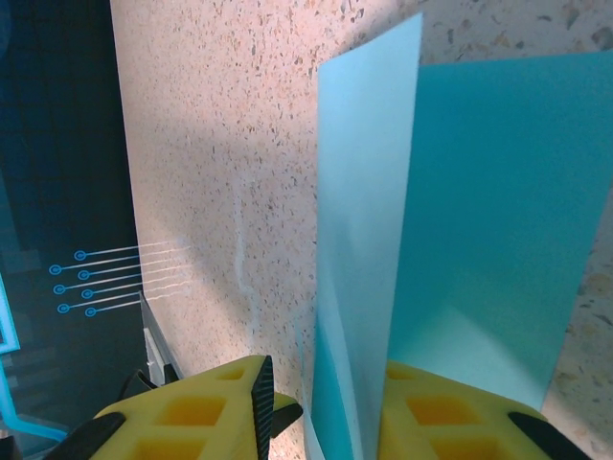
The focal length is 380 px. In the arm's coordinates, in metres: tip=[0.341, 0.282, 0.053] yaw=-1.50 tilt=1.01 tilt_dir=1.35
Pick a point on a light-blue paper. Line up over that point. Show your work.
Light-blue paper: at (471, 263)
Spot straight below the gripper: (431, 326)
Offset right in the picture: about 0.012 m
Offset up in the picture: about 0.024 m
Picture right, in the arm's axes = (cos(yaw), sin(yaw)) = (cos(-1.50), sin(-1.50)) = (0.071, -0.997)
Picture up, in the arm's axes = (-sin(yaw), cos(yaw)) = (0.997, 0.071)
Move = offset right * picture right + offset up * picture up = 0.012 * (0.071, -0.997) + 0.024 * (0.997, 0.071) = (0.025, -0.010) m
Target = tip + move = (0.341, 0.282) + (0.025, -0.010) = (0.366, 0.272) m
Distance to move = sqrt(0.025^2 + (-0.010)^2) = 0.027 m
Lined up before moving (within 0.02 m)? 0.027 >= 0.02, so no
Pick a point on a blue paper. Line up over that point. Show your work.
Blue paper: at (511, 157)
Spot straight below the gripper: (431, 326)
Offset right in the picture: about 0.020 m
Offset up in the picture: about 0.052 m
Picture right, in the arm's axes = (cos(yaw), sin(yaw)) = (cos(-1.50), sin(-1.50)) = (0.071, -0.997)
Picture up, in the arm's axes = (-sin(yaw), cos(yaw)) = (0.997, 0.071)
Move = offset right * picture right + offset up * picture up = 0.020 * (0.071, -0.997) + 0.052 * (0.997, 0.071) = (0.053, -0.016) m
Target = tip + move = (0.341, 0.282) + (0.053, -0.016) = (0.394, 0.266) m
Distance to move = sqrt(0.053^2 + (-0.016)^2) = 0.055 m
Lined up before moving (within 0.02 m)? 0.055 >= 0.02, so no
